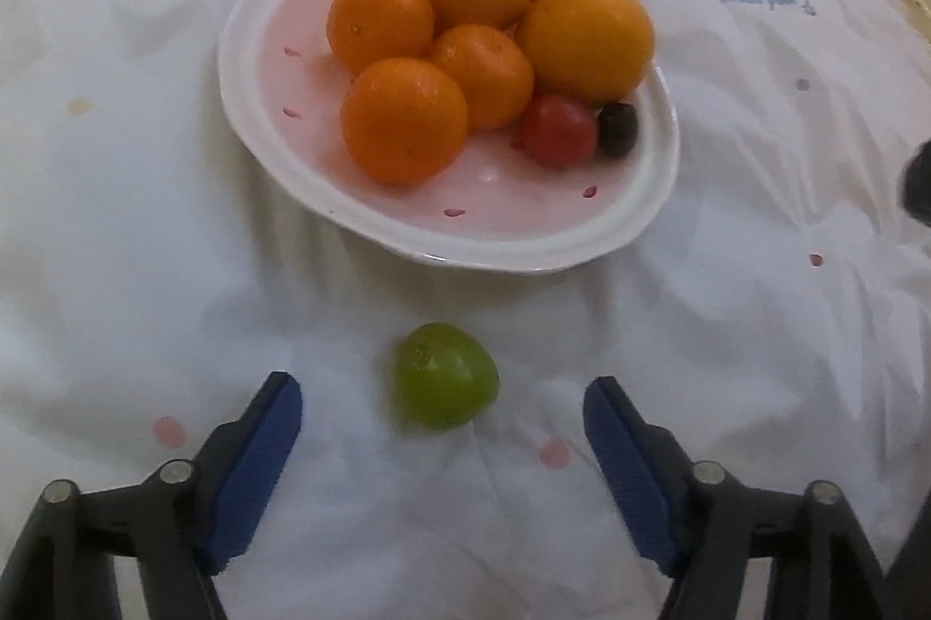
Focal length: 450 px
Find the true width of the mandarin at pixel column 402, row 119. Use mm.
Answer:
43 mm
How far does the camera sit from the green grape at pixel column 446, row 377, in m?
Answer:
0.128 m
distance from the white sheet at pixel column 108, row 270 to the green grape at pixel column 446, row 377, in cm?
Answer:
11.4 cm
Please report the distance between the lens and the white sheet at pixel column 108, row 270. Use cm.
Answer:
11.7 cm
